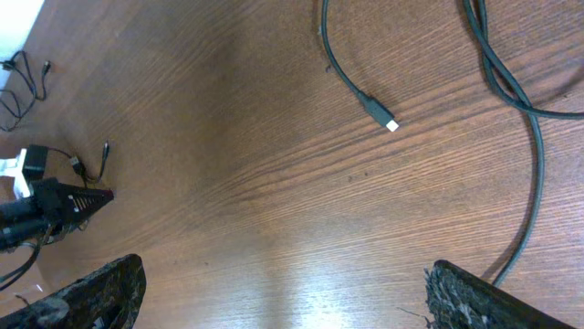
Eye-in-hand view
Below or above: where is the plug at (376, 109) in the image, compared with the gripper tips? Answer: above
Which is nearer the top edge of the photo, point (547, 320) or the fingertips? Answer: the fingertips
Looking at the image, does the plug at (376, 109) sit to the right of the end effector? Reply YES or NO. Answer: YES
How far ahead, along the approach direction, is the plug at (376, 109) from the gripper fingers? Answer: 16.0 cm
